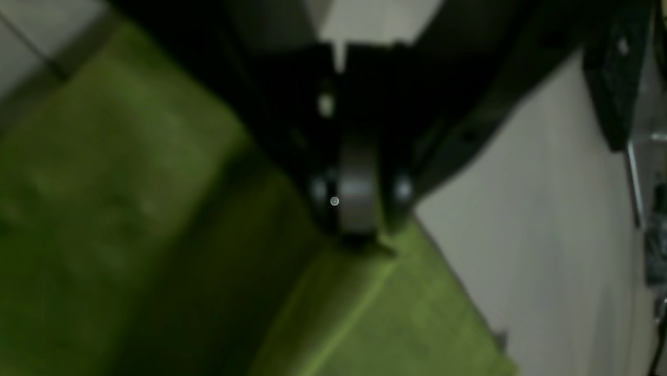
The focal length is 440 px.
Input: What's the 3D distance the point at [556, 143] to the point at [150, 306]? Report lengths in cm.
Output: About 37.6 centimeters
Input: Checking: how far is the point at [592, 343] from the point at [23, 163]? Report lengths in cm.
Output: About 49.7 centimeters
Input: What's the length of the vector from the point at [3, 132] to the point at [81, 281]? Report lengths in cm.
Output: About 3.7 centimeters
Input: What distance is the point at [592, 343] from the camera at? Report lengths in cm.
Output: About 44.9 centimeters
